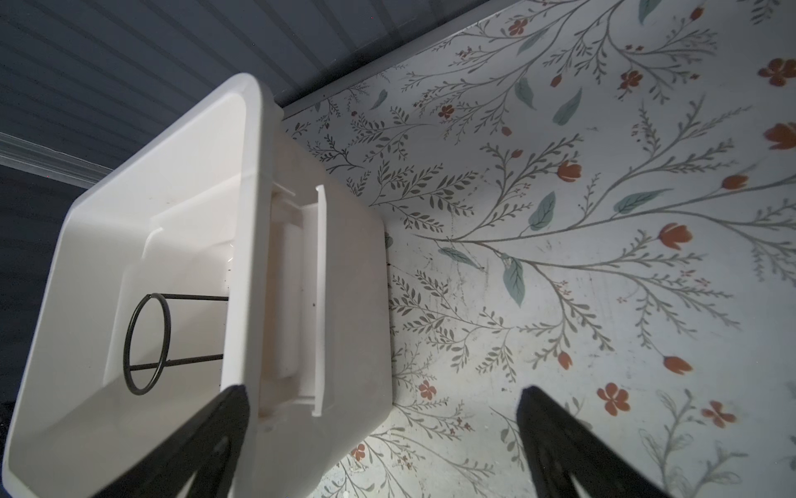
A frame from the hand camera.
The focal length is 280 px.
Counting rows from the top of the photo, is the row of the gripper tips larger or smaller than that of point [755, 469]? smaller
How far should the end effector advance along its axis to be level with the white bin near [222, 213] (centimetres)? 21.6 cm
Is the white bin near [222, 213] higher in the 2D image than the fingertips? yes
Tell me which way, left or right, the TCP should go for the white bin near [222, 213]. left
